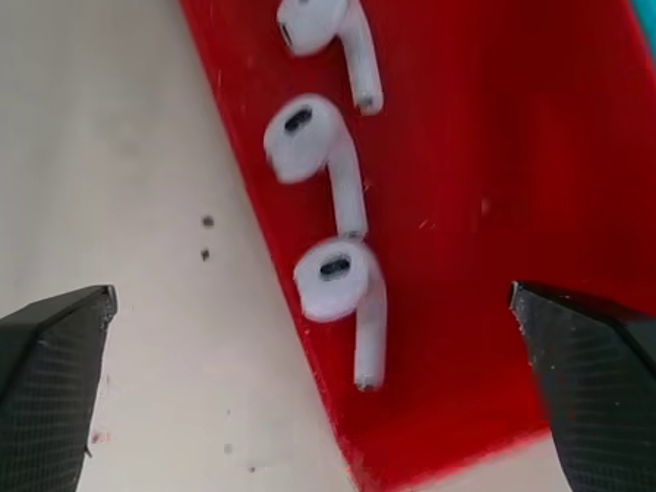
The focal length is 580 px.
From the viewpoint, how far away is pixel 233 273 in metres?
0.138

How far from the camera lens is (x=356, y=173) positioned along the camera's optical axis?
136mm

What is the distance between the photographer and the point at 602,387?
7.9cm

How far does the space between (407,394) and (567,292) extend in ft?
0.159

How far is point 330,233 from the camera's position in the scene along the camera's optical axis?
13.8cm

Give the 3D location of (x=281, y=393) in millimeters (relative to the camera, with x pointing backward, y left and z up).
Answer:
(-135, 11, -35)

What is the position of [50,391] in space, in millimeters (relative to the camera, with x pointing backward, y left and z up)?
(-73, 37, -19)

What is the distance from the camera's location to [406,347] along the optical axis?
13.3cm

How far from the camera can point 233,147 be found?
0.466 feet

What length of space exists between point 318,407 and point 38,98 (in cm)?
10.3

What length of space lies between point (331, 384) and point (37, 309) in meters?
0.072

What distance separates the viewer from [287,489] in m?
0.133

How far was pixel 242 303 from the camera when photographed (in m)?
0.137

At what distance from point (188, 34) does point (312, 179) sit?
0.162 feet

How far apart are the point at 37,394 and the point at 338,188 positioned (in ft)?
0.271

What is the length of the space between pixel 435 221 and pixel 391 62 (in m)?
0.041

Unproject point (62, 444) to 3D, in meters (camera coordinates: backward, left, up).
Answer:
(-0.076, 0.037, -0.027)

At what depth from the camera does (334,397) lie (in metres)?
0.133
